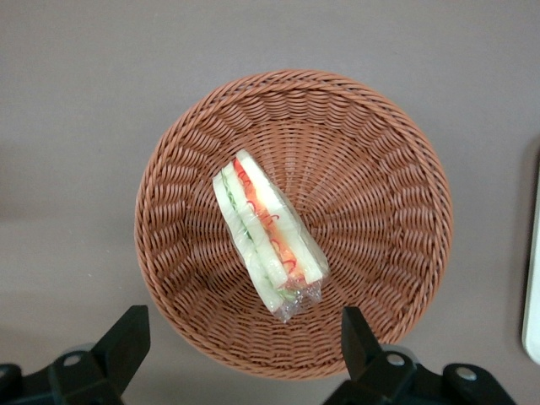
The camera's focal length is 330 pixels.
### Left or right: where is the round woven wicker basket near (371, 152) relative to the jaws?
right

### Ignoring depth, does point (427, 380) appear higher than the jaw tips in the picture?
No

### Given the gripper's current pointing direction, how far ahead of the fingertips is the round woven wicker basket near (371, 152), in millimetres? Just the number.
177

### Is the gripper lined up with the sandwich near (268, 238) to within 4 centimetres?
Yes

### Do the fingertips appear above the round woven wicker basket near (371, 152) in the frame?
No

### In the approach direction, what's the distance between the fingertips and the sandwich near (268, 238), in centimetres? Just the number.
9.1

